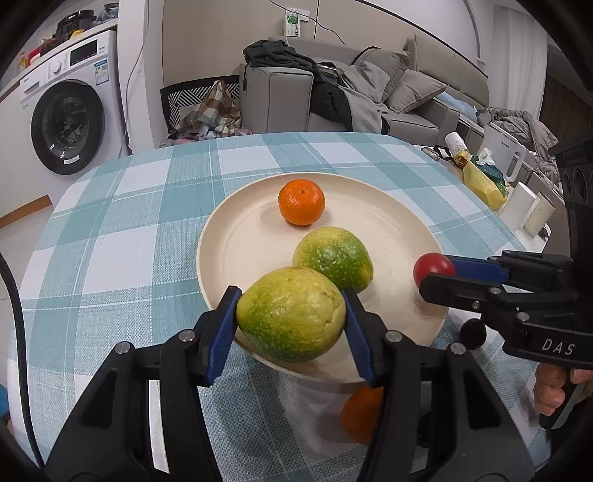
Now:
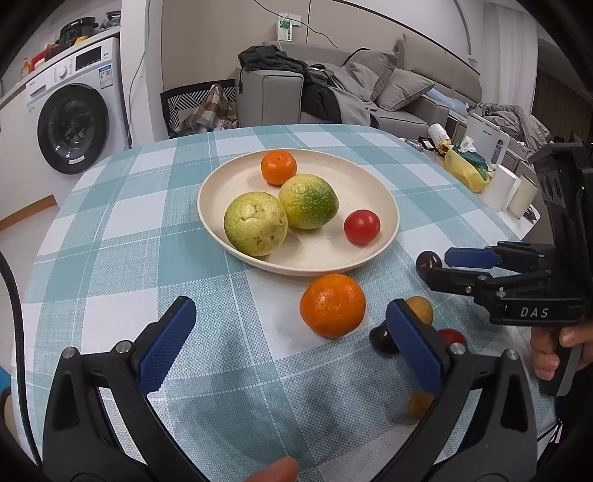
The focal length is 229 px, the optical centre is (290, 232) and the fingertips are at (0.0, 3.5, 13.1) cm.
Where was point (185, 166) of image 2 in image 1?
[180, 187]
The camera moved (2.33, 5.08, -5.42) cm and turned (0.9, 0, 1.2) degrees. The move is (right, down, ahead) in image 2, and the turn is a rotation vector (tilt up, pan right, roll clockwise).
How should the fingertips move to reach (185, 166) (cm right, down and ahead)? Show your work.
Same point in image 1: (180, 187)
Lens distortion: too large to triangulate
Estimated depth ≈ 29.9 cm
Right of the camera ≈ -15.3 cm
Down from the camera ≈ -9.6 cm
Offset = (right, down, depth) − fingertips = (-15.3, -9.6, 29.9) − (0.0, 3.5, 13.1) = (-15.3, -13.1, 16.8) cm
Is that point where the fingertips would close? no
